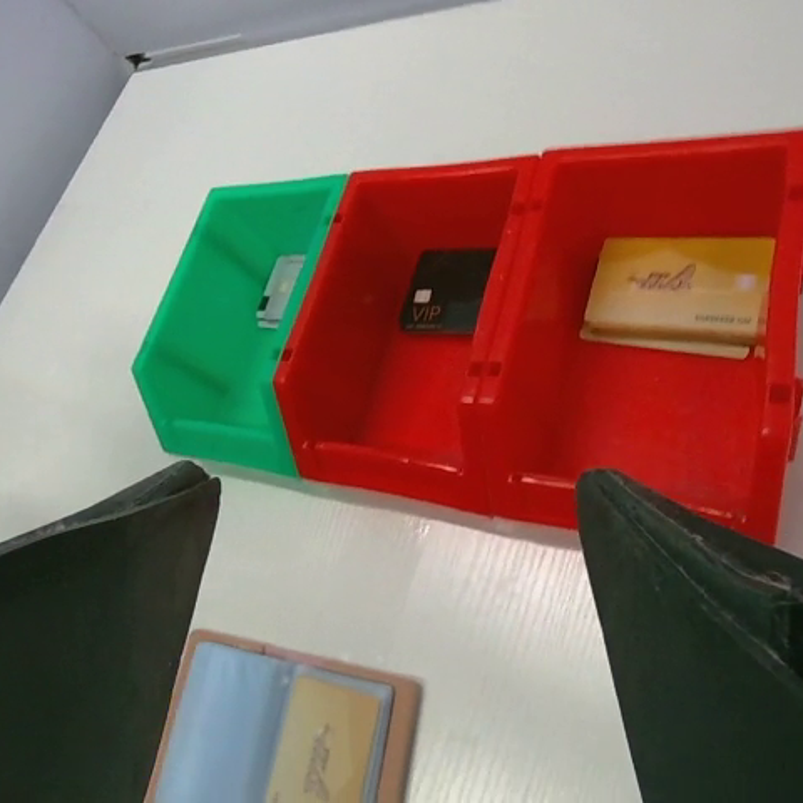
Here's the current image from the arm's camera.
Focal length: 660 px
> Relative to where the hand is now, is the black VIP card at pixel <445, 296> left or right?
Right
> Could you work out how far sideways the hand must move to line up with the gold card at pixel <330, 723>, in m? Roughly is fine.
0.04 m to the left
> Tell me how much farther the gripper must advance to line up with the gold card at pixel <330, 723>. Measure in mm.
6 mm
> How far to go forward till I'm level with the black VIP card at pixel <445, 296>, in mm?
228 mm
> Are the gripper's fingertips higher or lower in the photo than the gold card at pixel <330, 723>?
Higher
